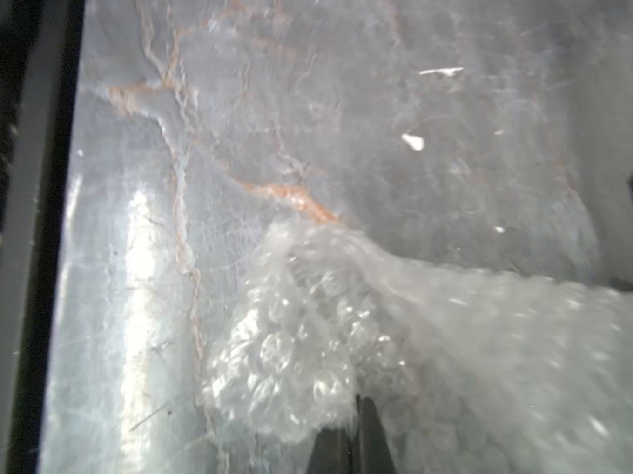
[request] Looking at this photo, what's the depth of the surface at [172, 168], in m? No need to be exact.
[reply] Approx. 0.12 m
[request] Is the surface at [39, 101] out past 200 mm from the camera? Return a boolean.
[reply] False
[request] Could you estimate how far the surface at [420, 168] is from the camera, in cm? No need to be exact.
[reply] Approx. 14 cm
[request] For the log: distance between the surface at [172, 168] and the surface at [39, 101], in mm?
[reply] Approx. 49 mm
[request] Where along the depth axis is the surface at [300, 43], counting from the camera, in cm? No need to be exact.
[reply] Approx. 15 cm
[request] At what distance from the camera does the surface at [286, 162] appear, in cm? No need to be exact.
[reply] Approx. 13 cm
